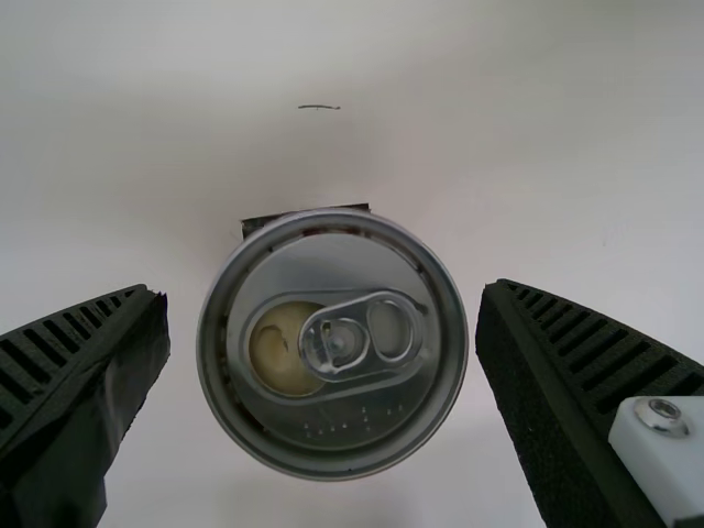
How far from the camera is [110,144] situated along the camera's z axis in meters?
0.224

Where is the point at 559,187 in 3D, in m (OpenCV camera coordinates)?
(0.122, -0.041, 0.251)

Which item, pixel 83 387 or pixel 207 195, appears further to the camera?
pixel 207 195

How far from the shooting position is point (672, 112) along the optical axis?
25.8 centimetres

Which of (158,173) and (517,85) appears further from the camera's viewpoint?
(517,85)

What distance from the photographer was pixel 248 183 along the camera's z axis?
23.2 centimetres

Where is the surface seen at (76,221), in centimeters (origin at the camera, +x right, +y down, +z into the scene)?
(-14.4, -1.9, 22.3)

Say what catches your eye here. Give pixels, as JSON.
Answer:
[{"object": "can", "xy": [331, 435]}]

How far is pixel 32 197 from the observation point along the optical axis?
0.220 m

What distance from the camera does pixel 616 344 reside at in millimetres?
84

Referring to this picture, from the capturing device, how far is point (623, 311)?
25.6 centimetres

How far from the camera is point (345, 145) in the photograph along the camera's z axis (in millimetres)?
238

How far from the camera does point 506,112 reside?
0.247 meters

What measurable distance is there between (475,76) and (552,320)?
0.191 m

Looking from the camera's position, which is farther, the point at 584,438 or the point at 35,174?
the point at 35,174

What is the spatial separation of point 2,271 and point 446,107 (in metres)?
0.252

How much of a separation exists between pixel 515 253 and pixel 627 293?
7.5cm

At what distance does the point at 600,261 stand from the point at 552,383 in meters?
0.207
